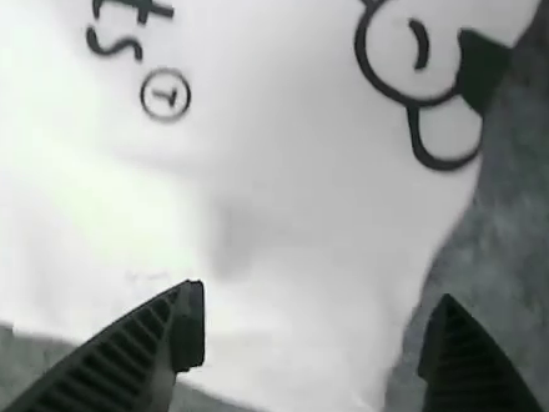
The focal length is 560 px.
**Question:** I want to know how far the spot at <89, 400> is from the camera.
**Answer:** 3.6 in

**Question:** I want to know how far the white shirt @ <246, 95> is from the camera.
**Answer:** 6.1 in

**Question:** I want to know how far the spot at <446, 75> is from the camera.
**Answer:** 6.1 in

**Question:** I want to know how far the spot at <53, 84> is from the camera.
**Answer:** 6.1 in

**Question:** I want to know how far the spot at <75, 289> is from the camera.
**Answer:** 6.8 in

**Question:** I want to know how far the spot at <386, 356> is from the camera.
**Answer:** 7.2 in

